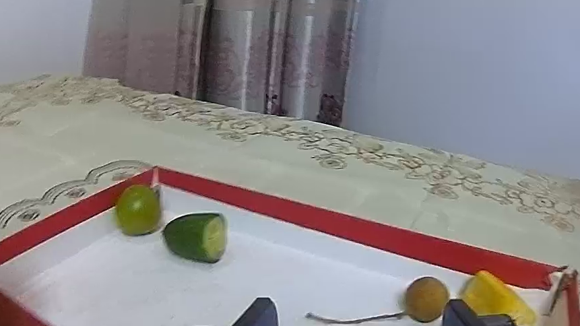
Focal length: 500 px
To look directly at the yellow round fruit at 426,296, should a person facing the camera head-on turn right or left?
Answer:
left
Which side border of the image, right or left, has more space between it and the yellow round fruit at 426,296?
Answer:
left
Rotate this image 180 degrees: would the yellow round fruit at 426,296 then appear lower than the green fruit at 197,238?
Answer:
no
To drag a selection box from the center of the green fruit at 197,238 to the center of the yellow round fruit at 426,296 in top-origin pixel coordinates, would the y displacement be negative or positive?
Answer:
positive
